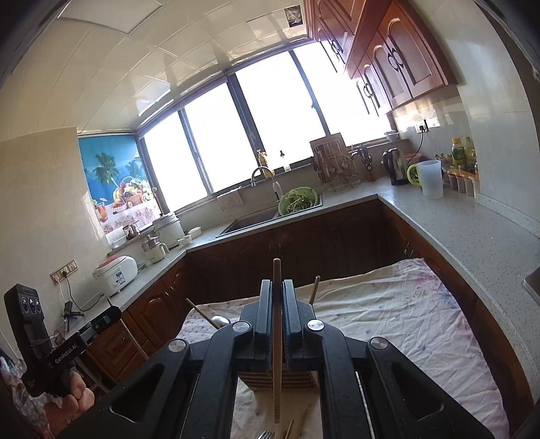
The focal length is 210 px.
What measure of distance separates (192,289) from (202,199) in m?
1.048

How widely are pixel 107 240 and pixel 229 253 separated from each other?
1.113 meters

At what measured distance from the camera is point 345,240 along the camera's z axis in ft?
4.111

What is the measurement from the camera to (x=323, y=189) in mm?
1645

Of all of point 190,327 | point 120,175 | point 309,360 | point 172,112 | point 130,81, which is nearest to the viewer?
point 309,360

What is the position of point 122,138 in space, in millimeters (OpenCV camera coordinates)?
(-1760, -1073, 1747)

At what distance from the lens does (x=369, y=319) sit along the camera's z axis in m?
0.408

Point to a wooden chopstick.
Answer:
[277,371]

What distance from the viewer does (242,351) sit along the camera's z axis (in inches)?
2.74

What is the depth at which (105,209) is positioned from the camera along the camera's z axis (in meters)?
1.461

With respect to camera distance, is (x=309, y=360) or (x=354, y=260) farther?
(x=354, y=260)

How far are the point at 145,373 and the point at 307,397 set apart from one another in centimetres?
36.4

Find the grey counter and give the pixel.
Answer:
[473, 236]

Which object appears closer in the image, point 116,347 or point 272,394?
point 272,394

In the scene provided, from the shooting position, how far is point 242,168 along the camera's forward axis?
1993 mm

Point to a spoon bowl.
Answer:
(221, 319)

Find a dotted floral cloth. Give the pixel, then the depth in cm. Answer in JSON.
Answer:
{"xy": [405, 321], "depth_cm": 35.3}

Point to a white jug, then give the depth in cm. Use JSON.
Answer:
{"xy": [431, 179], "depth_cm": 70.6}

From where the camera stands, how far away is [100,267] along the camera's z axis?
0.989 m

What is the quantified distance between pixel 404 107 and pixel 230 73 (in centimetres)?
165.2

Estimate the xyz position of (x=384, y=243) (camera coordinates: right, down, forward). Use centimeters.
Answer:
(69.9, 7.6, 119.4)

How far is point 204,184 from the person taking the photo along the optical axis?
2105 millimetres
